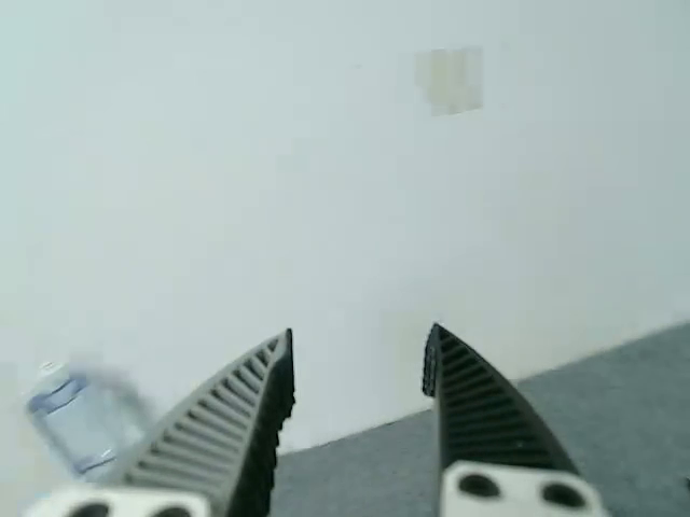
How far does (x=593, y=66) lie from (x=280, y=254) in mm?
371

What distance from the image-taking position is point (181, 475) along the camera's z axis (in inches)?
3.13

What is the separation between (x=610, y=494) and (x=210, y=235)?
1.480 ft

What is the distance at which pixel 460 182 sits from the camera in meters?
0.511

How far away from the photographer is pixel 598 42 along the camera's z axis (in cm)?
48.8

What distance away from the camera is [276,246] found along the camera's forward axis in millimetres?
496

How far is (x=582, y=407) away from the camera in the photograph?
541 millimetres

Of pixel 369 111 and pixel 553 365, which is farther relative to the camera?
pixel 553 365

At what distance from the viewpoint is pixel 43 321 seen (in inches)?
19.03

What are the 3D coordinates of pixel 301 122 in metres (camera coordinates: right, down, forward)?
(-0.039, -0.131, 0.463)

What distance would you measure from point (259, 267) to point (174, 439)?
1.368 feet

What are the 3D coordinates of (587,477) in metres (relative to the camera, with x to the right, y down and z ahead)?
(0.235, 0.210, 0.469)

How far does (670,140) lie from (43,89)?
0.630 meters

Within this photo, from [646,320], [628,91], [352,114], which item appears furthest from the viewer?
[646,320]

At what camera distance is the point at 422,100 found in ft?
1.562

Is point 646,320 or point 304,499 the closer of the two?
point 304,499

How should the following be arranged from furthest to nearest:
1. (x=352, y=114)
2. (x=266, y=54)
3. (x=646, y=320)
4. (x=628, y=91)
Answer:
(x=646, y=320) > (x=628, y=91) > (x=352, y=114) > (x=266, y=54)

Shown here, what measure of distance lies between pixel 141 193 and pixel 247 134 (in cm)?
11.5

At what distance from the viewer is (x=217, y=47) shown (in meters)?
0.431

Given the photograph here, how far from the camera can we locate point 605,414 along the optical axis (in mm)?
526

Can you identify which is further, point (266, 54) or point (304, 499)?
point (304, 499)

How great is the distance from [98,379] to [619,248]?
0.601m

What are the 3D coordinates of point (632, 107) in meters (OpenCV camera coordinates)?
(0.307, -0.162, 0.516)
